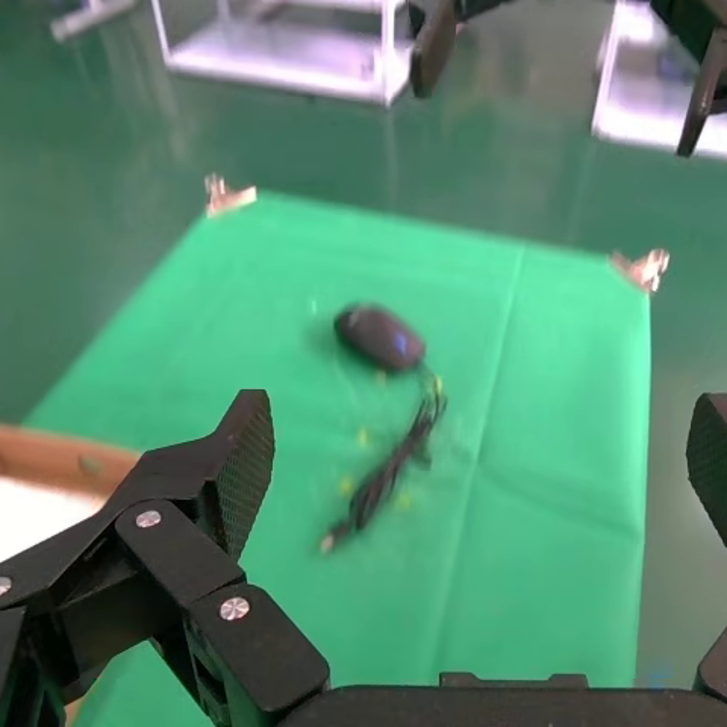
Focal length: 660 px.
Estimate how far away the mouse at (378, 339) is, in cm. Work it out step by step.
True size ≈ 5.1 cm
Opposite edges: (366, 359), (394, 314)
Size in pixels = sqrt((394 - 366)^2 + (359 - 314)^2) = 53 px
Distance from the camera = focal length * true size / size in pixels = 660 * 5.1 / 53 = 63.5 cm
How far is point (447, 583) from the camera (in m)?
0.523
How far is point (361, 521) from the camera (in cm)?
54.8
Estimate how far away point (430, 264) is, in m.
0.773
